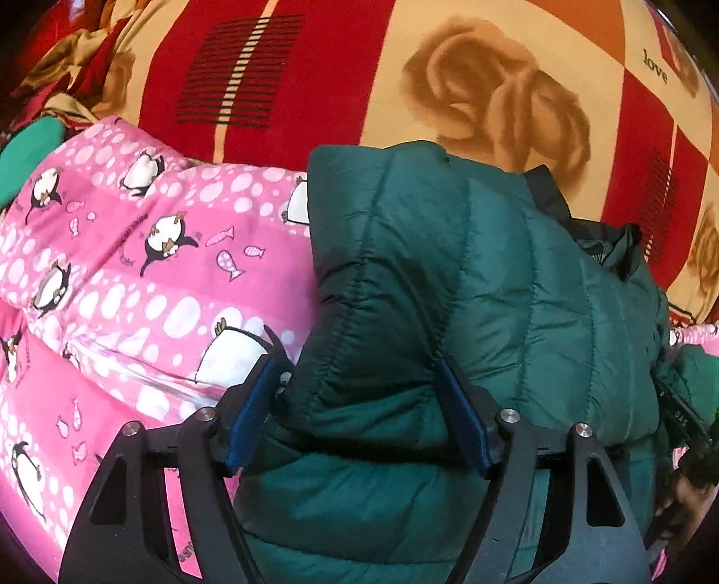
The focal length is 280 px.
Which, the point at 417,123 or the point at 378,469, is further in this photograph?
the point at 417,123

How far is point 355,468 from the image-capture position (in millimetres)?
87

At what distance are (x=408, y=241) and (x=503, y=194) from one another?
0.386 feet

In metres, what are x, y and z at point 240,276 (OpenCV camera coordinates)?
(-0.066, -0.010, 0.147)

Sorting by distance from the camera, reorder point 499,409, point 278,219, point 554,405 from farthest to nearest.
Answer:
point 278,219, point 554,405, point 499,409

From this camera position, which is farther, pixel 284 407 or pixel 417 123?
pixel 417 123

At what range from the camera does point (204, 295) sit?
132mm

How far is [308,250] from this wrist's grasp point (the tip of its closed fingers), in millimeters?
82

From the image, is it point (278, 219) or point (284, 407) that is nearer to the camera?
point (284, 407)

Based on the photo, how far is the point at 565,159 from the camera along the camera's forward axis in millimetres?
182

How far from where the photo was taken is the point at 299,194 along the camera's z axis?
19.6 centimetres

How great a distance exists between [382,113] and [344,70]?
0.05 meters

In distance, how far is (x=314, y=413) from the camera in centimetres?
9.0

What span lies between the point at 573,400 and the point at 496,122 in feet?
0.71

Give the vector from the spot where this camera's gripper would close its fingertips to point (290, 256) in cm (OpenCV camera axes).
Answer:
(-4.0, -5.8, 3.5)

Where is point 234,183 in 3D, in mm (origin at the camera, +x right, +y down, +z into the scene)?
(-94, -86, 186)

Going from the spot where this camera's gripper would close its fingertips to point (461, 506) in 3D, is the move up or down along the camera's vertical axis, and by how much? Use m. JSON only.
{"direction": "down", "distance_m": 0.049}

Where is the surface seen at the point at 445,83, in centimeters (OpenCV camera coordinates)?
(7.4, -17.5, 17.2)

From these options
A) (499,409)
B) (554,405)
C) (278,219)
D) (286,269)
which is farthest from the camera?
(278,219)

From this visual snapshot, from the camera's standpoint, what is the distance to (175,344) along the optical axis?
0.373ft

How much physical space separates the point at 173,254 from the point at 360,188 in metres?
0.12

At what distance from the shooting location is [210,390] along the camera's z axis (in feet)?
0.36

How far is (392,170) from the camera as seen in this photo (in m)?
0.14

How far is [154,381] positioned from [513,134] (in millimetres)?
307

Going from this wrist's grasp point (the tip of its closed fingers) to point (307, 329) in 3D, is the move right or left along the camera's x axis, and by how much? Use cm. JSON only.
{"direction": "left", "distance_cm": 2.5}

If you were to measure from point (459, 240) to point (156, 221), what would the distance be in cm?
20.7

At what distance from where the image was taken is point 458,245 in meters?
0.12
